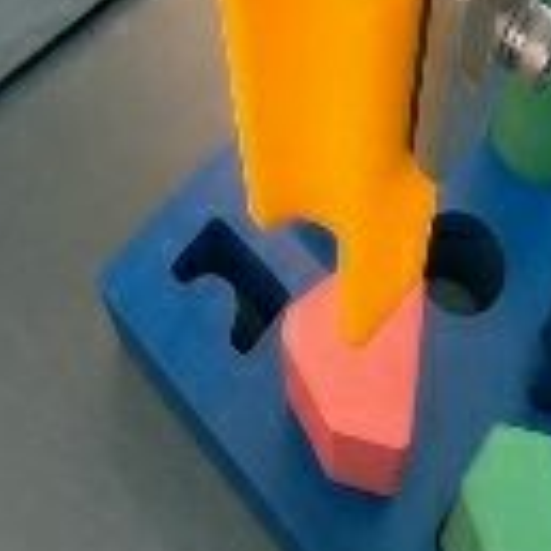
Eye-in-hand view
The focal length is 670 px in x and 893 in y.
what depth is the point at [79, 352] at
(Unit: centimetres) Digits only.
36.0

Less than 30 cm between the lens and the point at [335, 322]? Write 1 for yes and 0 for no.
1

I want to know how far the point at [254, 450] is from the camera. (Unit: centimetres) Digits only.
28.2

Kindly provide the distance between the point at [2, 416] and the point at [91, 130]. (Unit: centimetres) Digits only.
13.8

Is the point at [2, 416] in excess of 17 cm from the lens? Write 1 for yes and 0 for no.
1

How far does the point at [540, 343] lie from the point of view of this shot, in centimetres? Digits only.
29.2

